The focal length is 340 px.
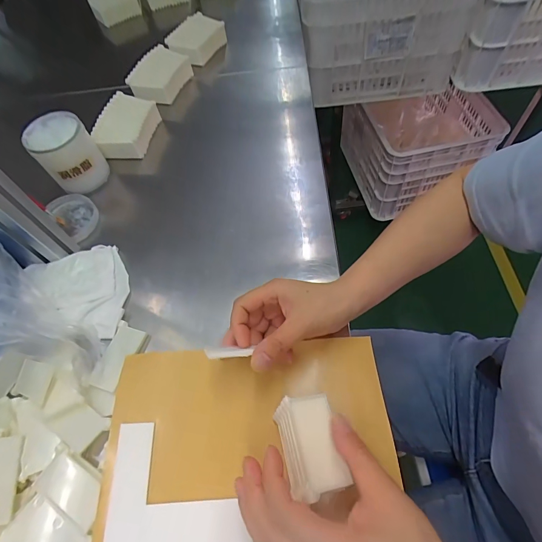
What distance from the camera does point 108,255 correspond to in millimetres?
462

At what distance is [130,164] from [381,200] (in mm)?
790

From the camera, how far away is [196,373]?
38.1 cm

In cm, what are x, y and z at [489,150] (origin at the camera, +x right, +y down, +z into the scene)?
(60.4, -33.3, 94.3)

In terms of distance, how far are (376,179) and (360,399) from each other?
34.10 inches

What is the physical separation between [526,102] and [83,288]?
3.496ft

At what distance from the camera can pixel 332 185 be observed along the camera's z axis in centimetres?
152.4

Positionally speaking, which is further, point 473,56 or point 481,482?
point 473,56

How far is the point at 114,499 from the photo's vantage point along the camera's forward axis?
1.023ft

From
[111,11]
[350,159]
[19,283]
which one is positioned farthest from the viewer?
[350,159]

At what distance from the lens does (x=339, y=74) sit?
0.763 meters

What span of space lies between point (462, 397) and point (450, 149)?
70.9cm

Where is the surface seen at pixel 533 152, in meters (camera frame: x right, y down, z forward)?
(0.233, -0.105, 0.303)

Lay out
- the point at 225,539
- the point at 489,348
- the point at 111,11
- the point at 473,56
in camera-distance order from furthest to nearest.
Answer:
the point at 111,11, the point at 473,56, the point at 489,348, the point at 225,539

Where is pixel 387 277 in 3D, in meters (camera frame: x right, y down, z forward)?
(0.124, 0.007, 0.365)

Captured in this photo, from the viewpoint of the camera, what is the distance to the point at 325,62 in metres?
0.758

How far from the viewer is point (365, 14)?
0.637m

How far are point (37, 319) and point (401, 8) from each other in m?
0.756

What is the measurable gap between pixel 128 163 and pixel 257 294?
390 mm

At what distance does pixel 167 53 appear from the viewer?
67.0 centimetres

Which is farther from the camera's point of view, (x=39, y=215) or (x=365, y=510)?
(x=39, y=215)

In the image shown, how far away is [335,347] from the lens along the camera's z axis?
15.04 inches

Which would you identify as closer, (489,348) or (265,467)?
(265,467)
